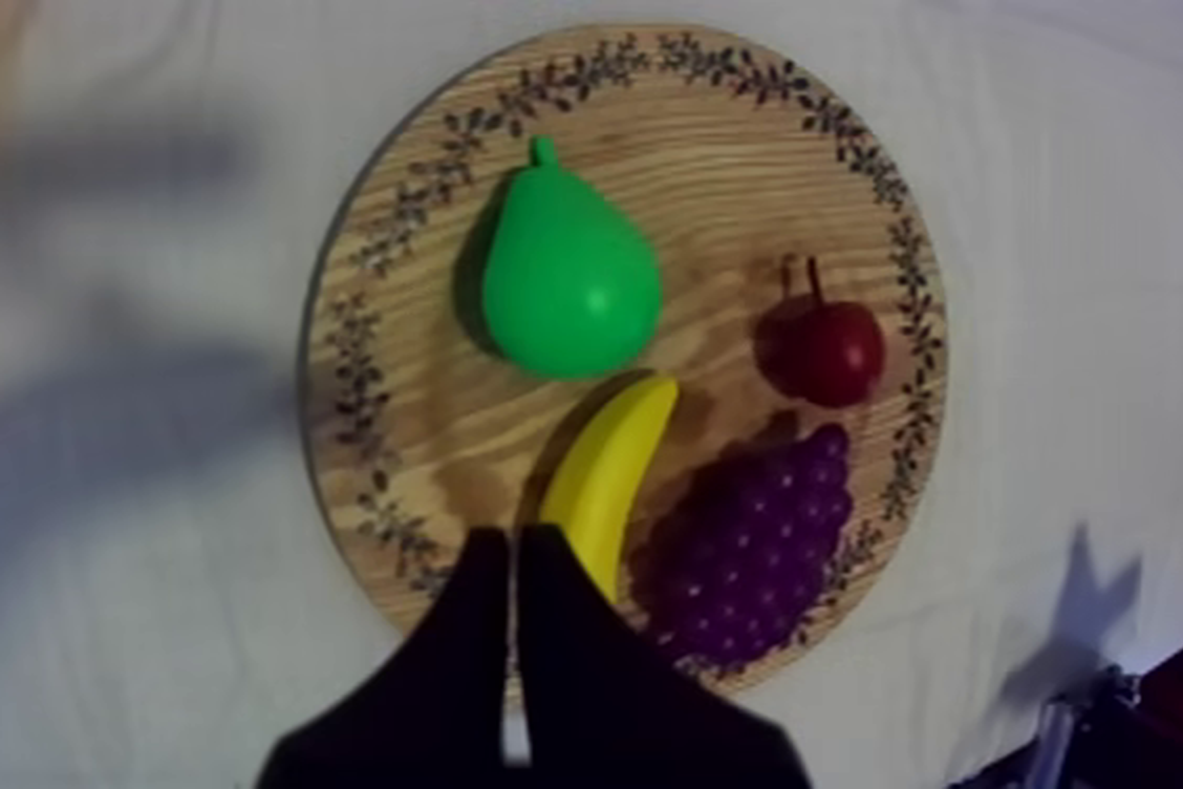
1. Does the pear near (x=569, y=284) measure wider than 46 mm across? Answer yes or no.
Yes.
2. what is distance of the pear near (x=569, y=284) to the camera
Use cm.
30.0 cm.
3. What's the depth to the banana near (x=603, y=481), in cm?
33.3 cm.
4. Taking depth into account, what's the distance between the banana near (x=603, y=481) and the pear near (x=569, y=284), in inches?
3.3 in.
